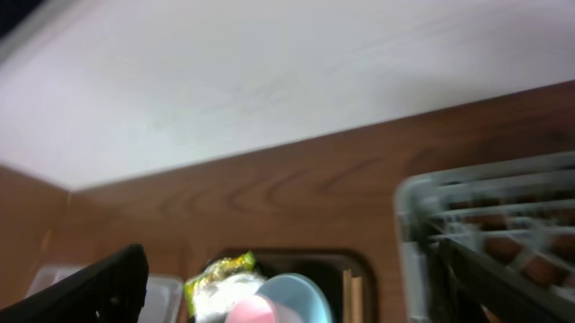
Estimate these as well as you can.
> Estimate the camera's range to the spot at (479,151). Report lengths in mm. Roughly is fine. Spell it out.
three hundred eighty-eight millimetres
> How distant is the spot at (390,52) from the spot at (198,94)? Report lengths in mm. Roughly is fine. Spell it out.
two hundred ninety-four millimetres
> is the spot at (176,303) behind the spot at (447,305) depth-wise
yes
